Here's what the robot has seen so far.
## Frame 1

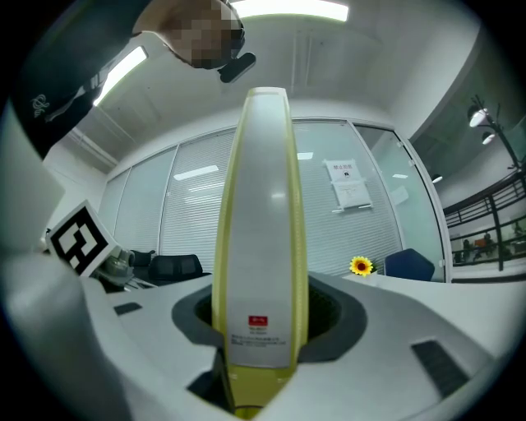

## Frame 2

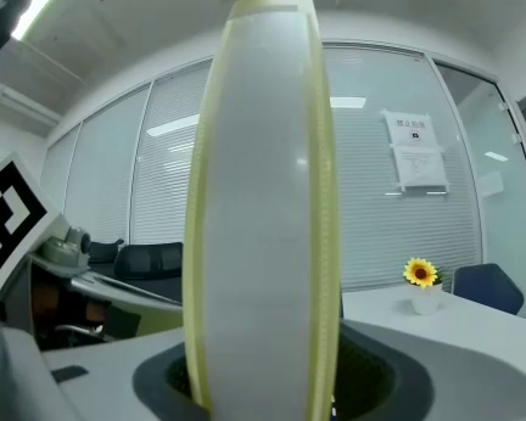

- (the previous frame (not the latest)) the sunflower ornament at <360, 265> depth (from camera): 44 centimeters
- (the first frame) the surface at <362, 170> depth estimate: 101 centimeters
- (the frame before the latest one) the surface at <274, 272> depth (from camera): 6 centimeters
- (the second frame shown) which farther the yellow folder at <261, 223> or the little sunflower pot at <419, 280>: The little sunflower pot
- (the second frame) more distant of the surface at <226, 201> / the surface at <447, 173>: The surface at <447, 173>
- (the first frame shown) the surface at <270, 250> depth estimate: 7 centimeters
